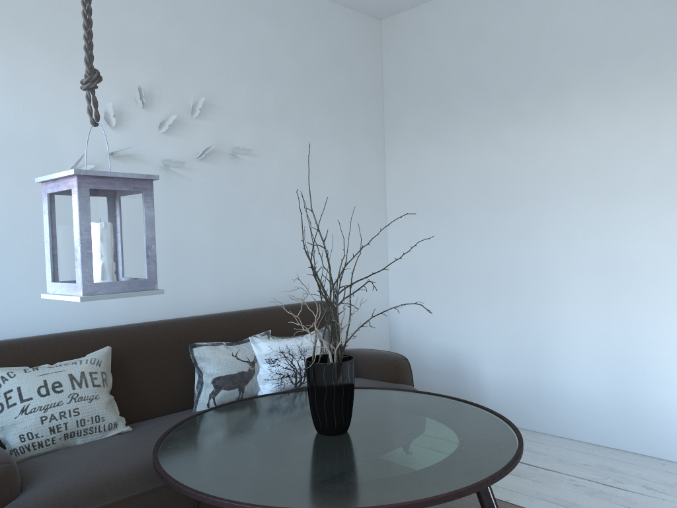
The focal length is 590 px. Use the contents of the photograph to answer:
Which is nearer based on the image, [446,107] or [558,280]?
[558,280]

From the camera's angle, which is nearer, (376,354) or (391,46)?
(376,354)

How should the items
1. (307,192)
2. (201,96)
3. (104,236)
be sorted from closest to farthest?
(104,236) < (201,96) < (307,192)

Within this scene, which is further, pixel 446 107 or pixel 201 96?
pixel 446 107

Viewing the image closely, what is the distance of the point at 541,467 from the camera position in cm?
302

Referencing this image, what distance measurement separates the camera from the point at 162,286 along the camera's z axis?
10.0 ft

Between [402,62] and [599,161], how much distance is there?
1.61m

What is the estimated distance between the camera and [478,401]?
387cm

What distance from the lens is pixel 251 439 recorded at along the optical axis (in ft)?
6.86

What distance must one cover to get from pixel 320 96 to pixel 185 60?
1.00 metres

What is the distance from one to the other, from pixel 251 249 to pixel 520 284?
166 cm

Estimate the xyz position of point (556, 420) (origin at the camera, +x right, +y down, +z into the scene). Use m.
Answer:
(1.30, 0.93, 3.49)

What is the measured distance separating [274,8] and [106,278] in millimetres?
2656

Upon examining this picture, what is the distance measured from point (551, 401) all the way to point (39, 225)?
293cm

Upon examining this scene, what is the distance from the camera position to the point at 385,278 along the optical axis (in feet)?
14.2

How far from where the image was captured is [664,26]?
2.98 m

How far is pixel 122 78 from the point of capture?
9.54ft

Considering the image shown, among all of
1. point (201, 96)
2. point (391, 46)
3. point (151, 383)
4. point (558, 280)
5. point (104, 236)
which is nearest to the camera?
point (104, 236)

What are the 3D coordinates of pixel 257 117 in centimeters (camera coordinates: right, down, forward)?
(-48, -88, 350)

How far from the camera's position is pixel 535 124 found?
11.5 feet

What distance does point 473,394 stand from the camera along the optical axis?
3.89 meters

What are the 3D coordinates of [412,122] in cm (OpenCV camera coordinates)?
(52, -101, 413)

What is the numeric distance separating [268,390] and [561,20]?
2628mm
